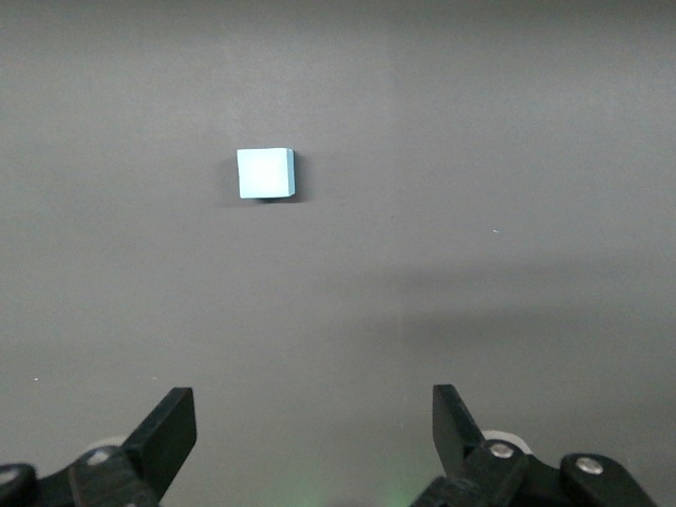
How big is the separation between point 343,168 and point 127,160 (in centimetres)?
29.6

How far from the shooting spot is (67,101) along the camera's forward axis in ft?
1.776

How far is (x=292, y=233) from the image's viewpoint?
1.883 feet

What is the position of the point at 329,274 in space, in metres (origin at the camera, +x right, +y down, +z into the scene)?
(-0.017, 0.023, 0.585)

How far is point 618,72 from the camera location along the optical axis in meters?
0.522

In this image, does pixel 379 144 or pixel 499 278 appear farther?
pixel 499 278

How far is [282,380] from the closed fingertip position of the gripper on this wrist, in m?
0.480

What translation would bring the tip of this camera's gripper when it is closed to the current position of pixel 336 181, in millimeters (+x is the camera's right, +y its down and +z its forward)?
(4, -167, 393)

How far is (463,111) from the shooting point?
536 millimetres

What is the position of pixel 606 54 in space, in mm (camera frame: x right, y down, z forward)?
(339, -260, 518)

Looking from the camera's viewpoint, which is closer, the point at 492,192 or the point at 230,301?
the point at 492,192

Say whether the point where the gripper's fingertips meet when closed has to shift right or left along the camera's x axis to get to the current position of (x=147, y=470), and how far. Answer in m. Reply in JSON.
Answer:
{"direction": "left", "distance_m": 0.045}

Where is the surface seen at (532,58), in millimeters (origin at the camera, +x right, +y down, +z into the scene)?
(246, -256, 521)

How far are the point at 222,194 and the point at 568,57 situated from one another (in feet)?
1.602

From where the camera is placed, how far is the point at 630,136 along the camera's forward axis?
1.766ft

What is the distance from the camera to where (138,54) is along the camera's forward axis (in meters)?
0.527

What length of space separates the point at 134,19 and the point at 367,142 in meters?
0.336

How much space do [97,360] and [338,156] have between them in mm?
475

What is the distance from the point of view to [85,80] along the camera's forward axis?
535 millimetres

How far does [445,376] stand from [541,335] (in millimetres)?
153

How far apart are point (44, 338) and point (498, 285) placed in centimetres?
67.8

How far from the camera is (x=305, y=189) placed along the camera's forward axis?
56.1 centimetres

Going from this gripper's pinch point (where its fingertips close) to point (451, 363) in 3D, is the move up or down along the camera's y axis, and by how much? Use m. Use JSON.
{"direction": "down", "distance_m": 0.096}

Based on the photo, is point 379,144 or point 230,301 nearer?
point 379,144

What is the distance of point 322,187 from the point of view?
0.560m
